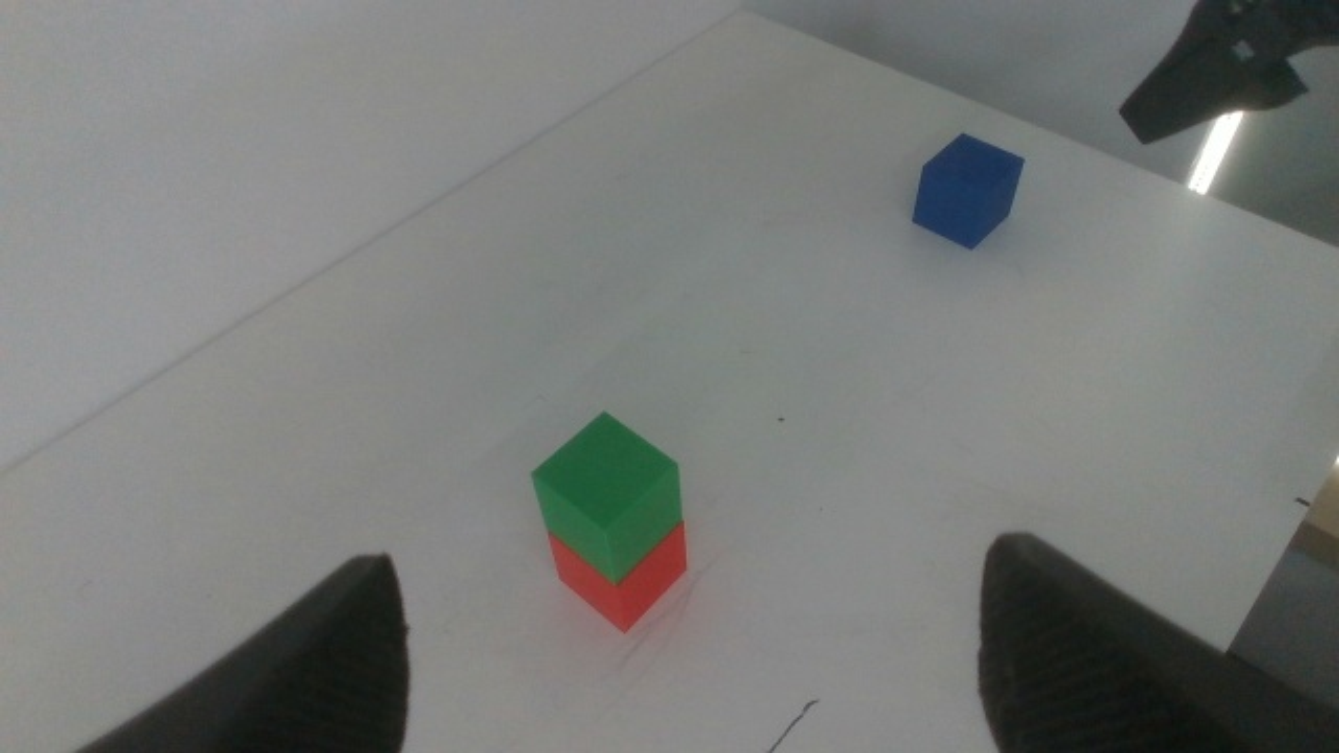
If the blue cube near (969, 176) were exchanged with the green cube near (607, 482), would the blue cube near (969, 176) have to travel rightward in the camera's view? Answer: no
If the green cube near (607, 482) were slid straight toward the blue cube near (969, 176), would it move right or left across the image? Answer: right
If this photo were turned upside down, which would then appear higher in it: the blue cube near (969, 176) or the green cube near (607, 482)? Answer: the green cube
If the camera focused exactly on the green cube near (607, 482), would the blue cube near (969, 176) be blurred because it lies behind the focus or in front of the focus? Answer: behind the focus
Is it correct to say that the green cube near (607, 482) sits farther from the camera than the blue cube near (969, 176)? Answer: no
